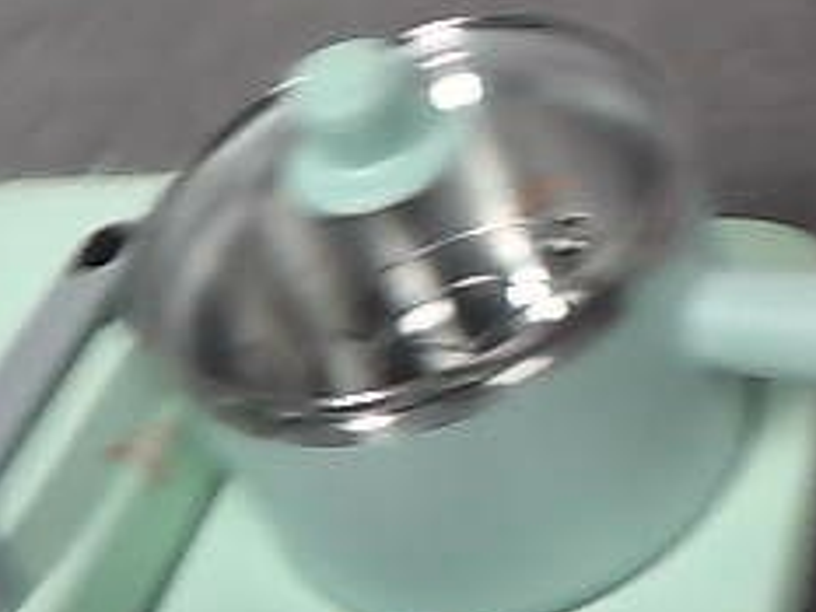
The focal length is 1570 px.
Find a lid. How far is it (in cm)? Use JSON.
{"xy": [429, 215], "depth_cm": 40.7}
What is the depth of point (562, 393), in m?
0.375
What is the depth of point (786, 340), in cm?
38.5
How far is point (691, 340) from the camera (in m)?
0.396
